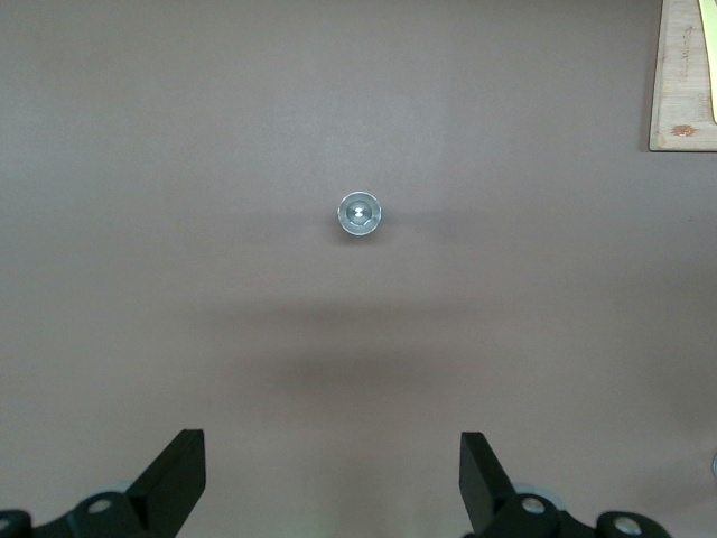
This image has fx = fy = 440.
From the lens, the jigger at (x=360, y=214) is about 58.3 cm away.
The distance between the lens and the spot at pixel (x=445, y=291) is 61.4 cm.
The camera's distance to the spot at pixel (x=511, y=101) comes out to 56.9 cm.
The 3D distance between the spot at pixel (x=10, y=231) and the jigger at (x=360, y=214) comes to 47.6 cm.
